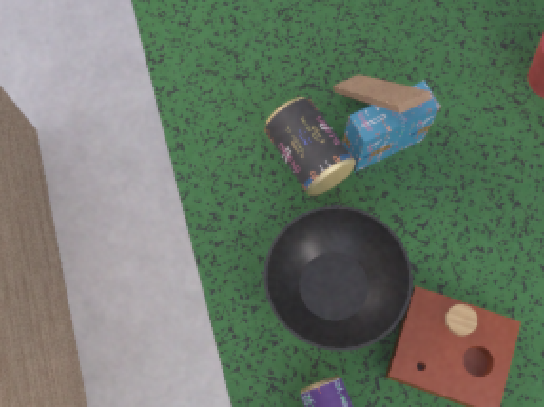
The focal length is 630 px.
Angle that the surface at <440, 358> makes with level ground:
0 deg
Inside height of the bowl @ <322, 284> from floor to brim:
0.06 metres
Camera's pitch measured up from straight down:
19 deg
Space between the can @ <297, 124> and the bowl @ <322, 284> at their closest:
0.03 metres
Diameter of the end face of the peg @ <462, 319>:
0.04 metres
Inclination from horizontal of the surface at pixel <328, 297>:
0 deg
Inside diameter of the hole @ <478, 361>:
0.04 metres
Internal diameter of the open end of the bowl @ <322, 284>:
0.17 metres
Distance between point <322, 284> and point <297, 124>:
0.20 metres
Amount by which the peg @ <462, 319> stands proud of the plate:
0.01 metres
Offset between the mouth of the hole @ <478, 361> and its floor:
0.02 metres
